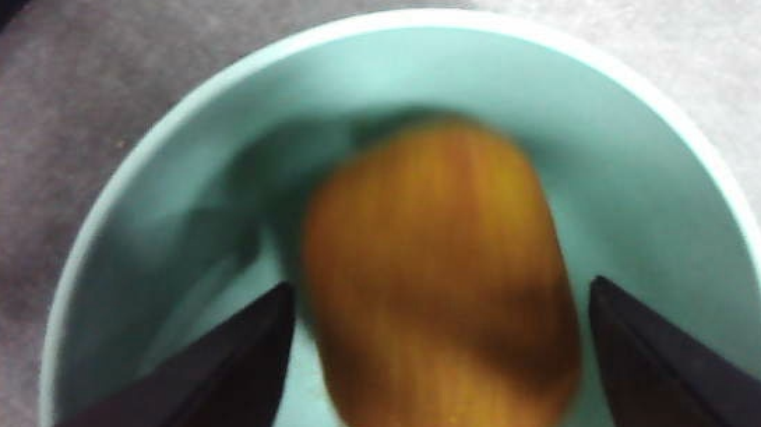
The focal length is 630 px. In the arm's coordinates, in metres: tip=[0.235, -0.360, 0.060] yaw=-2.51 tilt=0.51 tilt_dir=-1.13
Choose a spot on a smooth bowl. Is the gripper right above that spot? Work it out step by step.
Smooth bowl: pixel (658, 159)
Going straight down, the gripper lands at: (450, 298)
Error right in the image ≈ 0.038 m
Error up in the image ≈ 0.027 m
Image right, in the arm's axes = (cos(yaw), sin(yaw)) = (cos(-2.51), sin(-2.51)) = (-0.807, -0.590)
Image up, in the arm's axes = (-sin(yaw), cos(yaw)) = (0.590, -0.807)
Move = error right × image right + error up × image up = 0.038 × (-0.807, -0.590) + 0.027 × (0.590, -0.807) = (-0.015, -0.044) m
Target = tip + move = (0.235, -0.360) + (-0.015, -0.044) = (0.220, -0.404) m
Distance to move = √((-0.015)² + (-0.044)²) = 0.046 m
Lined up (within 0.02 m)? 0.046 ≥ 0.02, so no
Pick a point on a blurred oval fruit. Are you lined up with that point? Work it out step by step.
Blurred oval fruit: pixel (437, 292)
Going straight down, the gripper lands at: (450, 298)
Error right in the image ≈ -0.004 m
Error up in the image ≈ 0.003 m
Image right, in the arm's axes = (cos(yaw), sin(yaw)) = (cos(-2.51), sin(-2.51)) = (-0.807, -0.590)
Image up, in the arm's axes = (-sin(yaw), cos(yaw)) = (0.590, -0.807)
Move = error right × image right + error up × image up = -0.004 × (-0.807, -0.590) + 0.003 × (0.590, -0.807) = (0.005, 0.000) m
Target = tip + move = (0.235, -0.360) + (0.005, 0.000) = (0.240, -0.360) m
Distance to move = √(0.005² + 0.000²) = 0.005 m
Lined up (within 0.02 m)? 0.005 < 0.02, so yes
